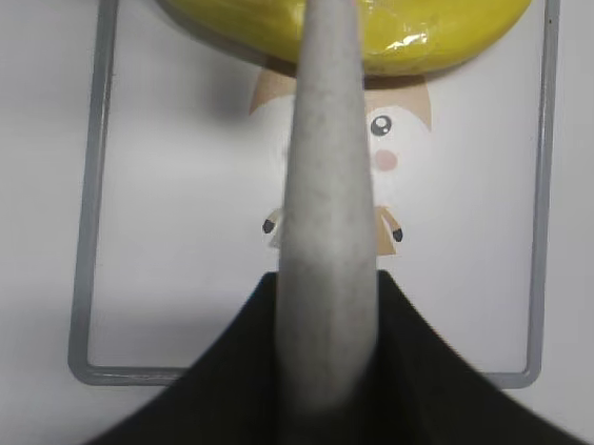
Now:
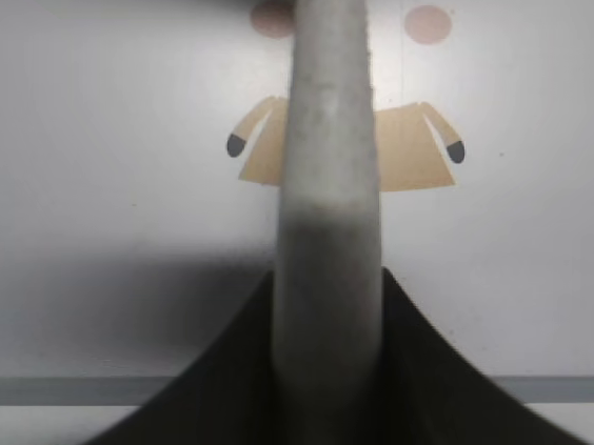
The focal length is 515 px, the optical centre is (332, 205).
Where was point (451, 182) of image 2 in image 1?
[393, 252]
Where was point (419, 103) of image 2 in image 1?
[378, 206]
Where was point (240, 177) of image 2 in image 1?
[270, 245]
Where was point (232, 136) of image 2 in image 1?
[266, 220]
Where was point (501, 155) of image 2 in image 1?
[424, 238]
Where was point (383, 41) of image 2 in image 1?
hidden
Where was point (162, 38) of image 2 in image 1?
[227, 160]
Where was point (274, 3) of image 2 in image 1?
hidden
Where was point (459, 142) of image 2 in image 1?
[399, 229]
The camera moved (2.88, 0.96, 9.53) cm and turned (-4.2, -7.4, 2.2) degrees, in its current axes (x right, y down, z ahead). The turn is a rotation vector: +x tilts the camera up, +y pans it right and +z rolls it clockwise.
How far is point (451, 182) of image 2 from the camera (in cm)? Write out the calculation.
Match in image 1: (393, 252)
Lens distortion: small
Without the rotation = (393, 252) rotated by (4.2, 7.4, -2.2) degrees = (463, 211)
Parallax in y = 211 - 182 = 29 px
Pixels from centre = 211 - 205 = 6 px
Depth = (focal length · move down - pixels from centre · move ahead) / parallax = (515 · 0.96 - 6 · 9.53) / 29 = (494.4 - 57.18) / 29 = 437.22 / 29 = 15.1 cm
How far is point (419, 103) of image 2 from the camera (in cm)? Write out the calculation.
Match in image 1: (378, 206)
Lens distortion: small
Without the rotation = (378, 206) rotated by (4.2, 7.4, -2.2) degrees = (446, 165)
Parallax in y = 165 - 103 = 62 px
Pixels from centre = 165 - 205 = -40 px
Depth = (focal length · move down - pixels from centre · move ahead) / parallax = (515 · 0.96 - (-40) · 9.53) / 62 = (494.4 - (-381.2)) / 62 = 875.6 / 62 = 14.1 cm
